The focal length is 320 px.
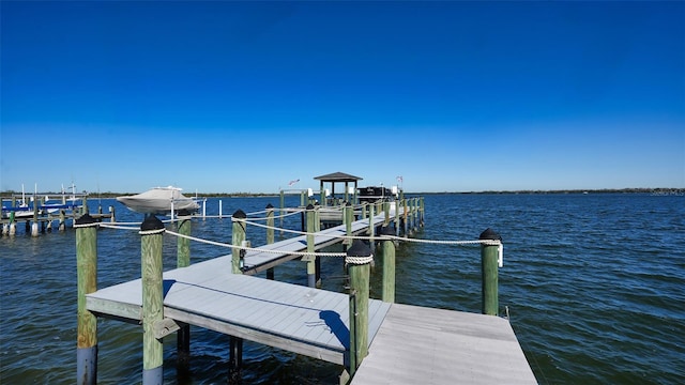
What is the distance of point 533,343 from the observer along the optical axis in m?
7.00

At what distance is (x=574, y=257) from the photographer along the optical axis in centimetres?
1555

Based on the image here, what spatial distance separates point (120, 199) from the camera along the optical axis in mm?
28406

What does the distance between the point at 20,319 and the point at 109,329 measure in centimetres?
282

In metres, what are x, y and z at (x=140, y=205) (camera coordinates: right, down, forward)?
(-18.49, 1.23, 29.64)

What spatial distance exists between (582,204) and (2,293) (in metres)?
86.8

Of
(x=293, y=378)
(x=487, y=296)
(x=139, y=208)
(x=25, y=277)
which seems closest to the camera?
(x=487, y=296)

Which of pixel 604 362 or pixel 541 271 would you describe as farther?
pixel 541 271

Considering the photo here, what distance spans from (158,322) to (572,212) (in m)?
55.6

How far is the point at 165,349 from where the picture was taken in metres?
6.90

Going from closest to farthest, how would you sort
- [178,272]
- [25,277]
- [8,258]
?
[178,272] → [25,277] → [8,258]

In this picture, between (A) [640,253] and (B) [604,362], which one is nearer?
(B) [604,362]

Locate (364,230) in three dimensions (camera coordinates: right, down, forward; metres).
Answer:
(1.09, 1.89, 16.06)

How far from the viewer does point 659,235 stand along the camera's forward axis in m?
22.4

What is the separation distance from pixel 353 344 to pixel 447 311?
210 cm

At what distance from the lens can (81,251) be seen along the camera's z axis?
515 cm

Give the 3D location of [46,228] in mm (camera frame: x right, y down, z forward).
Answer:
(-23529, 2851, 25719)

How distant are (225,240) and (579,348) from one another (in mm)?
21133

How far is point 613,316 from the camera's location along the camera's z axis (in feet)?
27.6

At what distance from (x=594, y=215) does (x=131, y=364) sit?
49574 mm

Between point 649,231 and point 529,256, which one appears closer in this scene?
point 529,256

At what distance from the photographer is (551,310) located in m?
8.80

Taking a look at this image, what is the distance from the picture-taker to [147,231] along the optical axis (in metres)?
4.69
